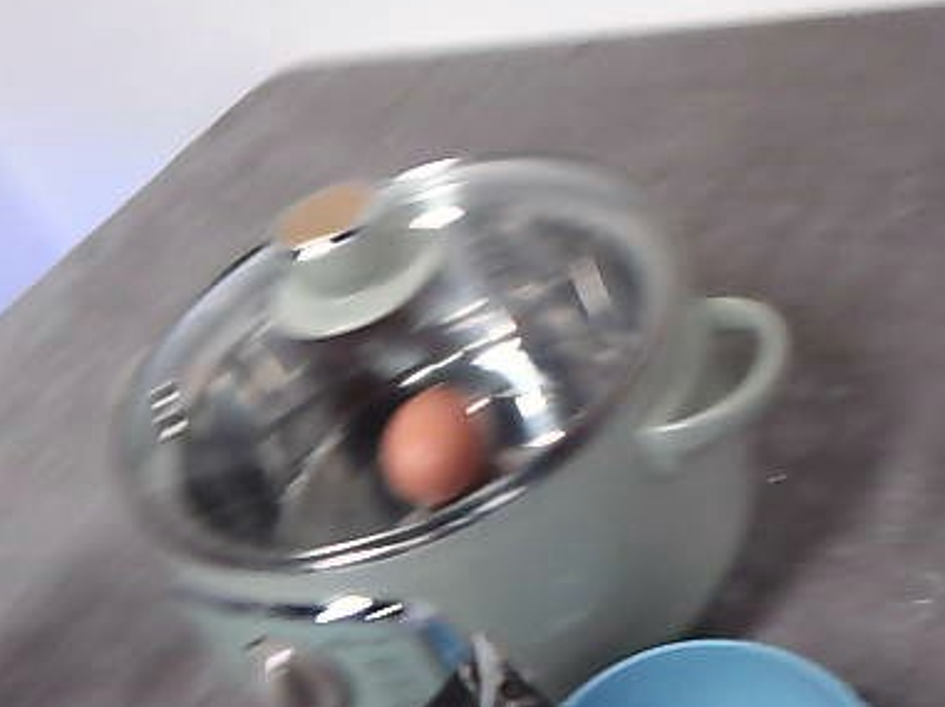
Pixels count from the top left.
distance from fingertips to the brown egg: 34 cm
gap fingertips the shiny pot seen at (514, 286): 39 cm
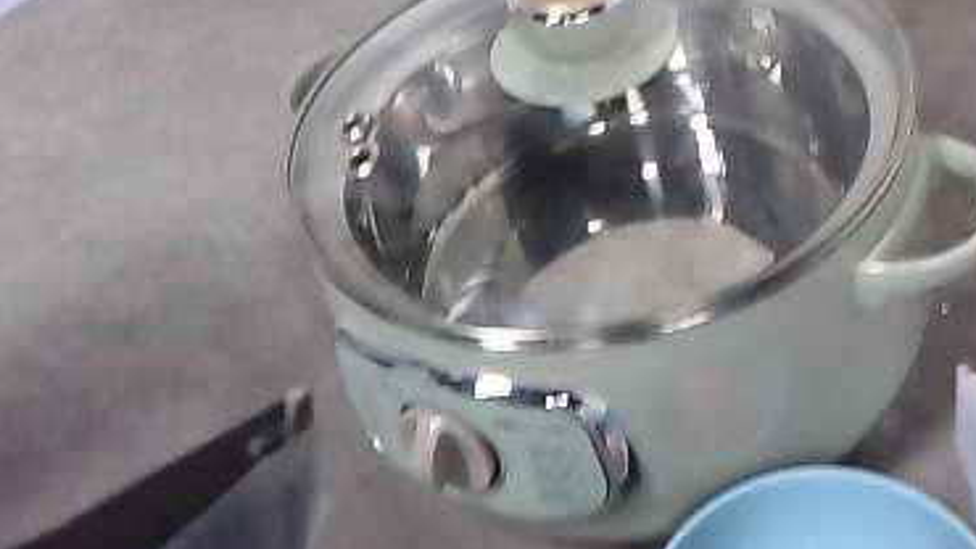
distance from fingertips to the lid: 43 cm
gap fingertips the blue bowl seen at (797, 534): 31 cm
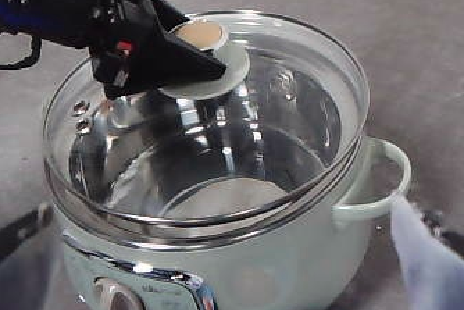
distance from fingertips to the lid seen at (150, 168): 43 cm
